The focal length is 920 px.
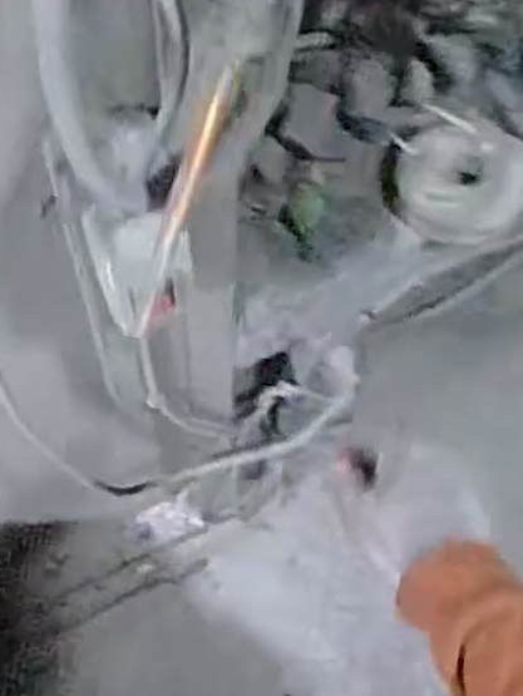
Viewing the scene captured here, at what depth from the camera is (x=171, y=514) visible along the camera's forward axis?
1251mm

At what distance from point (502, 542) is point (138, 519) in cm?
59.4

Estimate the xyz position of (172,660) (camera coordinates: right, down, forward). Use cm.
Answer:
(-12.3, 43.4, 123.6)

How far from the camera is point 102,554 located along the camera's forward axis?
1.218 m

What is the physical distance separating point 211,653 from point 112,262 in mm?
828

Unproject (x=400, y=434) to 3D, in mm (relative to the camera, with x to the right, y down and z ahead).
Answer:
(218, 140, 1480)

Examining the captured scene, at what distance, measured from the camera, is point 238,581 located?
126.7cm

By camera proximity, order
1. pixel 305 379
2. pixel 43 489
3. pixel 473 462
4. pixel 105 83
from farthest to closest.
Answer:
1. pixel 473 462
2. pixel 43 489
3. pixel 305 379
4. pixel 105 83

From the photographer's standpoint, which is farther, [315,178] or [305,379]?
[305,379]

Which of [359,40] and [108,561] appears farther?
[108,561]

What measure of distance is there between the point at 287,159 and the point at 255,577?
0.649 m

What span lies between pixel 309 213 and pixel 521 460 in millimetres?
762

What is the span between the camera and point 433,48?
0.795 metres

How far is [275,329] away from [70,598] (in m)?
0.554

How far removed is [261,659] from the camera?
1.250 meters

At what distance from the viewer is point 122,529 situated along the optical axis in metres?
1.235

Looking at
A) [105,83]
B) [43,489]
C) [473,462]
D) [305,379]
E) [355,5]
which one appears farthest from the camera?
[473,462]

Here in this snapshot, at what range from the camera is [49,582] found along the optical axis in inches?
46.24

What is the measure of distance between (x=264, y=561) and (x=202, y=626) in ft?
0.413

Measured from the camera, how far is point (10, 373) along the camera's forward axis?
0.809m

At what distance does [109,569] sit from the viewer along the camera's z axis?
1223 mm

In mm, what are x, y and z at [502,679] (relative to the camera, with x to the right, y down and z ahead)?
(120, 165, 452)

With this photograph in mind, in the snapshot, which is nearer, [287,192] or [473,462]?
[287,192]
